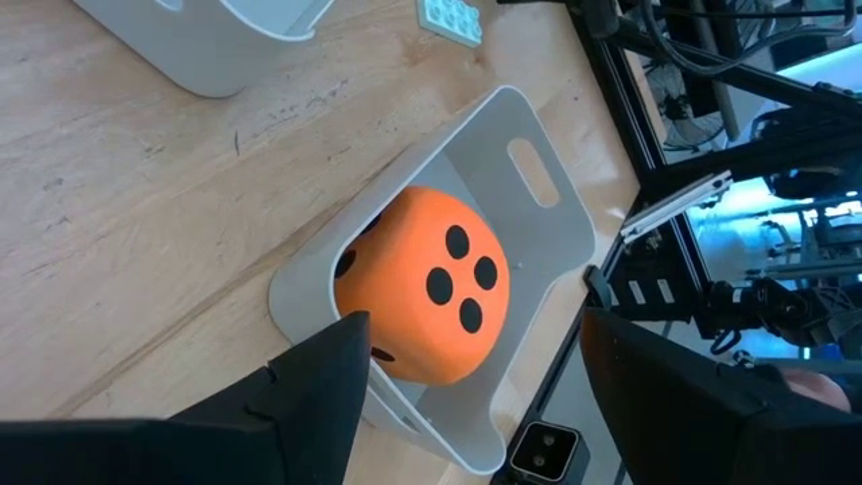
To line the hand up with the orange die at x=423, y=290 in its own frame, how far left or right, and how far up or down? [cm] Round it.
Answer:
left by 2, down by 3
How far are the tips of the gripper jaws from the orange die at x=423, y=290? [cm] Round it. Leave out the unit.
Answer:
8
